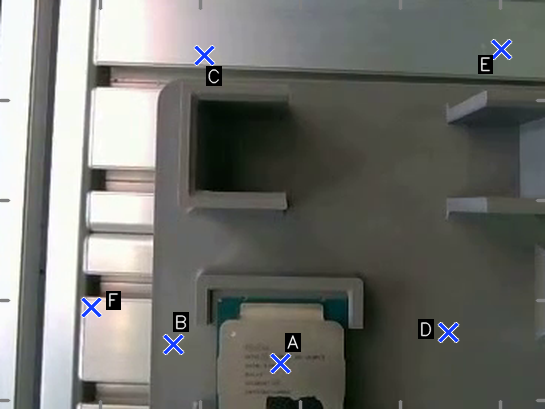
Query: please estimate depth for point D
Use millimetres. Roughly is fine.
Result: 218 millimeters
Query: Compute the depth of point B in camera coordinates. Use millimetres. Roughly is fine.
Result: 218 millimeters
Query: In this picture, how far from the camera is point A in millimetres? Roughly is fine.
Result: 203 millimeters
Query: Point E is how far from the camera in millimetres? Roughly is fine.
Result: 222 millimeters
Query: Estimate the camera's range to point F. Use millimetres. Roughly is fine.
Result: 224 millimeters
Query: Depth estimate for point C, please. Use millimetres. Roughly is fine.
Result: 222 millimeters
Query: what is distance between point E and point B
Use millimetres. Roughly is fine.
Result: 166 millimeters
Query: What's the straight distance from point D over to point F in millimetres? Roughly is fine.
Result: 133 millimeters
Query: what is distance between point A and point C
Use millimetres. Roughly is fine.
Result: 116 millimeters
